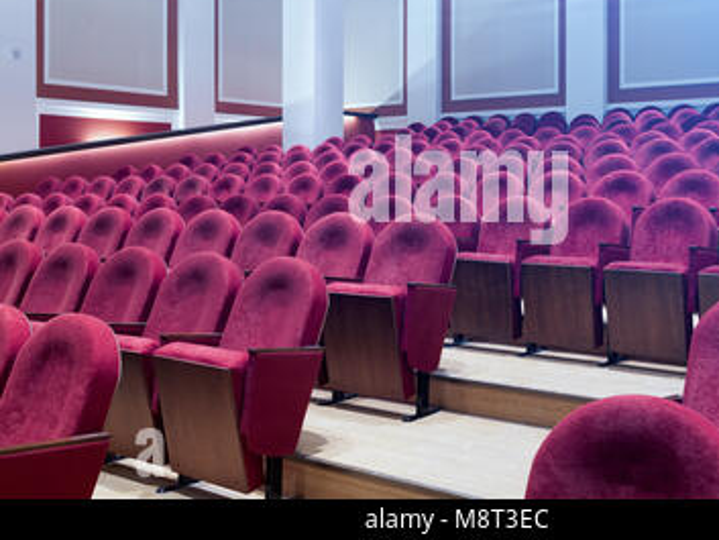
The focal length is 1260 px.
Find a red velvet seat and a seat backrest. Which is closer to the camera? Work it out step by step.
Red velvet seat: pixel (247, 380), depth ~ 430.6 cm
Seat backrest: pixel (638, 455), depth ~ 296.8 cm
Depths: 296.8 < 430.6
Answer: seat backrest
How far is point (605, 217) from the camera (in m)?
5.909
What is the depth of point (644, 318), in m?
5.189
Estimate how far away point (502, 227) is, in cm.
616.2
